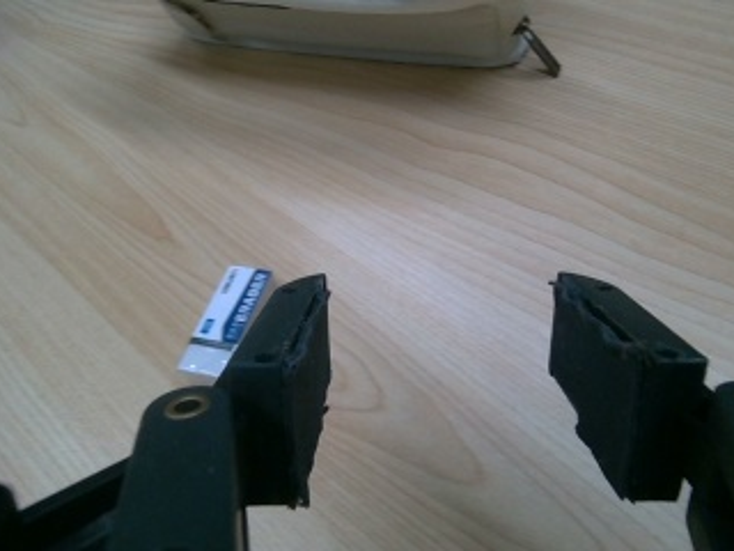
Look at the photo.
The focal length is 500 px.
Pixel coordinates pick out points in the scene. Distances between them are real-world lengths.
How distant is pixel (439,122) from pixel (478,83)?
The distance separating pixel (478,83) and pixel (439,122) is roughly 1.4 in.
Compare the depth of pixel (556,219) and pixel (494,460). Which is farther?
Measured from the camera, the farther of pixel (556,219) and pixel (494,460) is pixel (556,219).
Pixel (494,460) from pixel (361,497), distance?
Pixel (494,460) and pixel (361,497) are 1.5 in apart.
Measure pixel (730,212) to pixel (487,327), straight line.
Pixel (730,212) and pixel (487,327) sit about 4.2 in from each other.
What's the range from the camera to pixel (361,497)?
Looking through the camera, pixel (361,497) is about 5.5 in away.
Compute the depth of pixel (439,122) in camera coordinates.
In this image, the depth of pixel (439,122) is roughly 9.2 in.
Is the distance from the camera to pixel (487,327) smaller than the distance from the camera to pixel (478,83)?
yes
Range to pixel (730,212)?
In camera coordinates, pixel (730,212) has a depth of 7.0 in.
